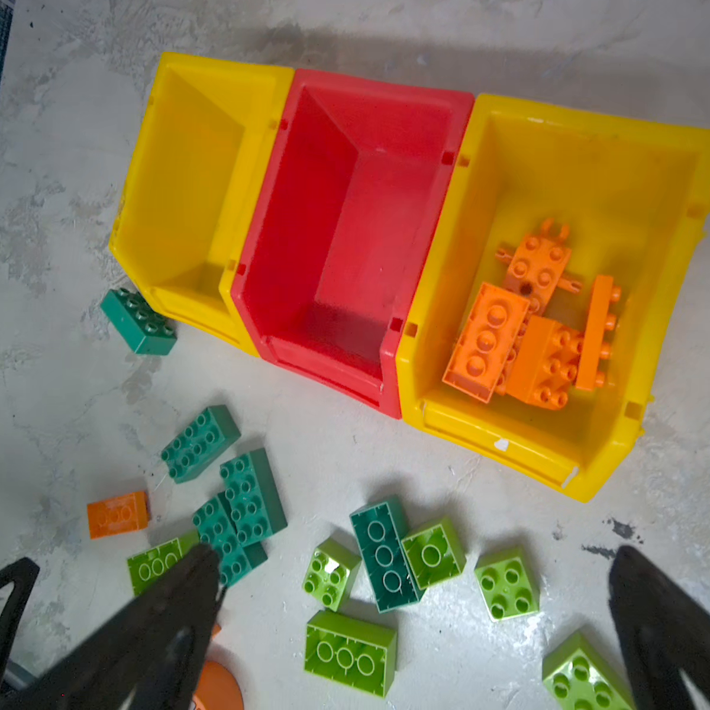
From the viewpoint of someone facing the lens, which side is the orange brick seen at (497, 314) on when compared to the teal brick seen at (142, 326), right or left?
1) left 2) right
1
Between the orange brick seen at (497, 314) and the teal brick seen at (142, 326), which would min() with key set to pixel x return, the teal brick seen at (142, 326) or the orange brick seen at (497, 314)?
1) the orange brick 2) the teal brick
2
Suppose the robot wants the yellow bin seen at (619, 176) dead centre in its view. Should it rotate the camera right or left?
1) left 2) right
2
